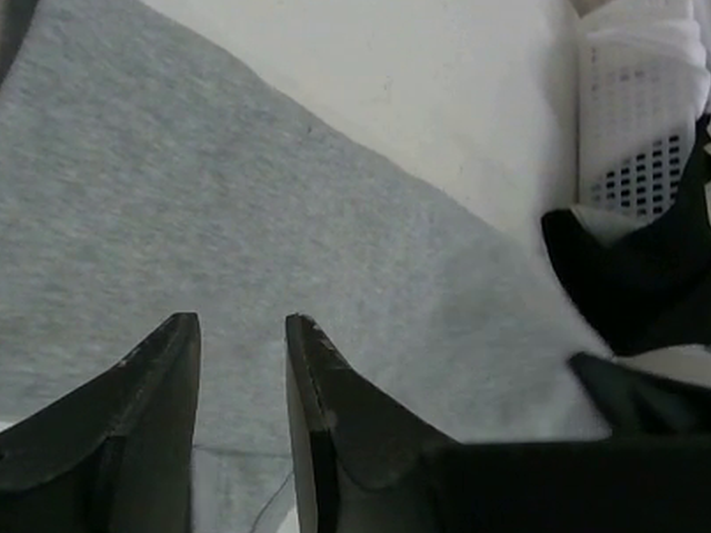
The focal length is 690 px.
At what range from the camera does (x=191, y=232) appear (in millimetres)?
249

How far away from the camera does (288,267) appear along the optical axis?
294mm

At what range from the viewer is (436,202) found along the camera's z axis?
0.423 metres

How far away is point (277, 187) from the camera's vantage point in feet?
0.944

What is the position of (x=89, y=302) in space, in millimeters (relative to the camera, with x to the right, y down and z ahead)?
(-86, 12, 213)

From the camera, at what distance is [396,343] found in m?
0.373

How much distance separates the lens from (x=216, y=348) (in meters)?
0.257

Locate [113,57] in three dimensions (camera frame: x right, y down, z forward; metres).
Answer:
(-0.081, -0.071, 0.222)

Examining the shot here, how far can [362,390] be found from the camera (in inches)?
3.91

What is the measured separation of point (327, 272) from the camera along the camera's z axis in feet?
1.042

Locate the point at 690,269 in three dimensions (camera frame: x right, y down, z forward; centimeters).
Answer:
(25.9, 0.2, 57.5)

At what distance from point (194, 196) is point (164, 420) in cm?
15.6

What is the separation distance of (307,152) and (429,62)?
178 millimetres

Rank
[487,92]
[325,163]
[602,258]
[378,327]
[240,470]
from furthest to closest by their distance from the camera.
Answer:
[602,258] > [487,92] > [378,327] > [325,163] > [240,470]

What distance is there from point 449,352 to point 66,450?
0.344 meters

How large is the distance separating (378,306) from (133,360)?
25.2cm

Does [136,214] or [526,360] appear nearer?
[136,214]

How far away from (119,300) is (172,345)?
0.373 ft

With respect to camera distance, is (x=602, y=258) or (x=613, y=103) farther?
(x=613, y=103)

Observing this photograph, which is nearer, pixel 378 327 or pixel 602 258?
pixel 378 327

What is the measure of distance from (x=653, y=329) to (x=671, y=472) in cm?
60.2

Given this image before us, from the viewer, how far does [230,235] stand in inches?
10.42

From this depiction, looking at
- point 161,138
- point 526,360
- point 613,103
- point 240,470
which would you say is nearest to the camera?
point 161,138
